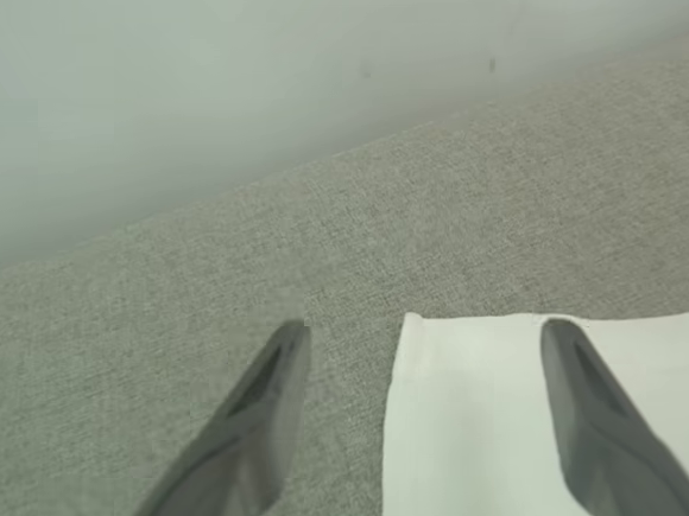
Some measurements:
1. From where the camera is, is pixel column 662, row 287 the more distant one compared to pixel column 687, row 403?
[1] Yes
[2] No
[1]
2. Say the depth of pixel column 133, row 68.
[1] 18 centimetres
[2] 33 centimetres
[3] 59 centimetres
[2]
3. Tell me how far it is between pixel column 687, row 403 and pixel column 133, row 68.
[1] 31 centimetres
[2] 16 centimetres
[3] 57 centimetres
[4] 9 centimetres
[1]
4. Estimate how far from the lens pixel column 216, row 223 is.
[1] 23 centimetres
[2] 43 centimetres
[1]
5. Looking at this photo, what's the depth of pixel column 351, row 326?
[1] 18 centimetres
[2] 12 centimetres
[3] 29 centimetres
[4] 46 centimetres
[1]
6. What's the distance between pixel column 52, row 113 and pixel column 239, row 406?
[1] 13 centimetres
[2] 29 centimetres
[2]
